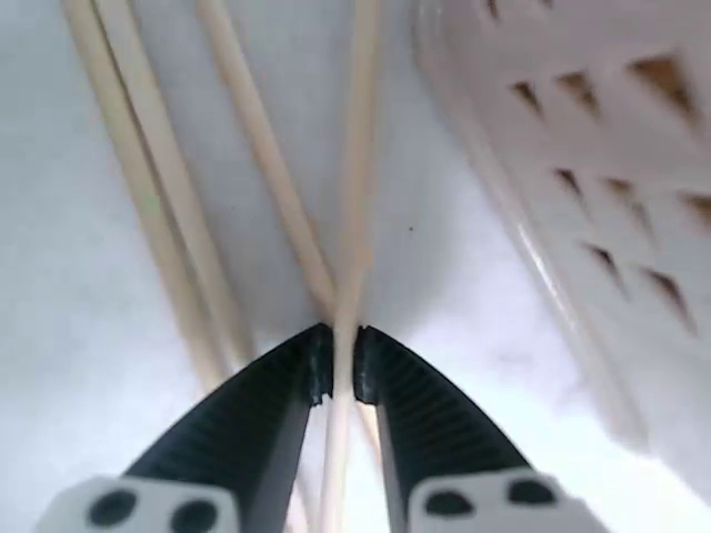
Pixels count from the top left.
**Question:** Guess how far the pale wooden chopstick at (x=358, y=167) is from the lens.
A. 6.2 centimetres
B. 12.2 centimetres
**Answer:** B

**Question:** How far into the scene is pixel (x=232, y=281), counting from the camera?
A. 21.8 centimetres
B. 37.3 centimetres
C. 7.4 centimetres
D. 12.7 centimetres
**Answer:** D

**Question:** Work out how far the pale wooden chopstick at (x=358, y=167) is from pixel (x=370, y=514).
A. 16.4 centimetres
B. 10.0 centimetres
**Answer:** B

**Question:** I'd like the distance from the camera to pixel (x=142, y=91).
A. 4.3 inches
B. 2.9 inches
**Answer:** A

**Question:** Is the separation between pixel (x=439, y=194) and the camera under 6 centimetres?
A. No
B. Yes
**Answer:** A

